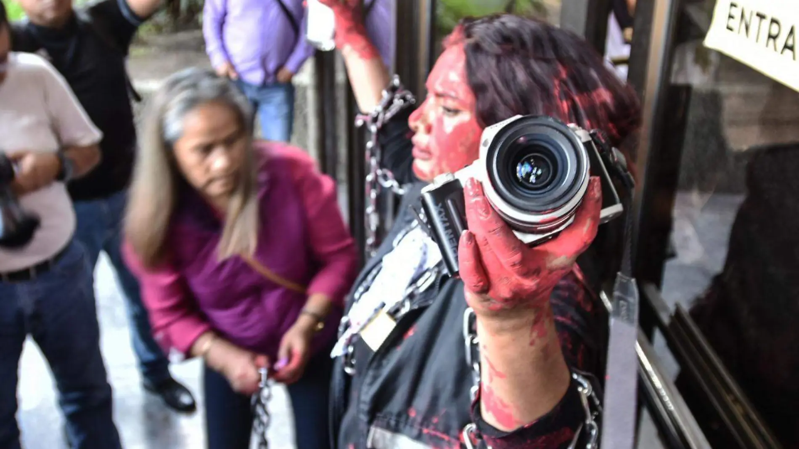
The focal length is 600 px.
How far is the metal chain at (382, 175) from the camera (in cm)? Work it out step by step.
Edges: (392, 76), (372, 255)
Actual size ≈ 37.0 cm
Apparent size = √((392 - 372)² + (255 - 76)²) = 180 px
Distance = focal length × actual size / apparent size = 600 × 37.0 / 180 = 123.3 cm
